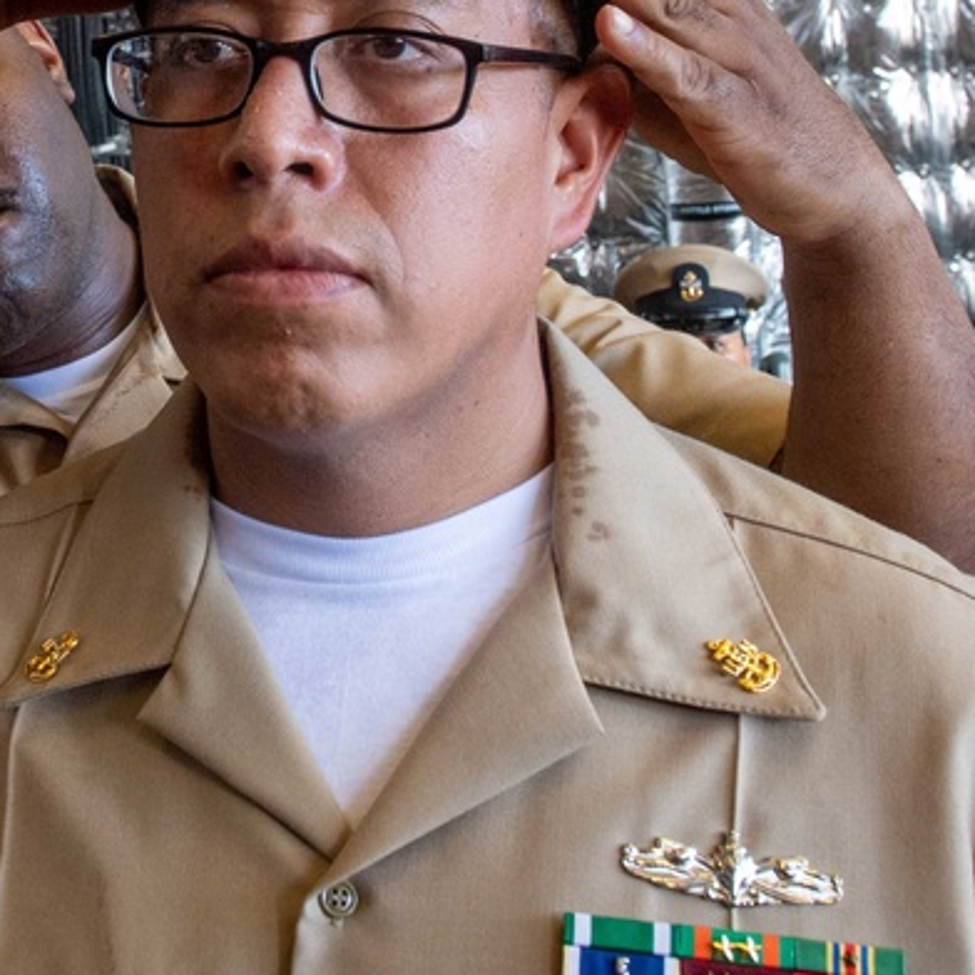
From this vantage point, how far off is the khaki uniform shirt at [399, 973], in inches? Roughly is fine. 29
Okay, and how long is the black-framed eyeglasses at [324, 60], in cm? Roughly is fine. 17
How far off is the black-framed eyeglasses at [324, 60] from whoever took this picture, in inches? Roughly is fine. 31
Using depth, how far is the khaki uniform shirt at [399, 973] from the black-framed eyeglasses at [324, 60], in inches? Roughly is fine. 12
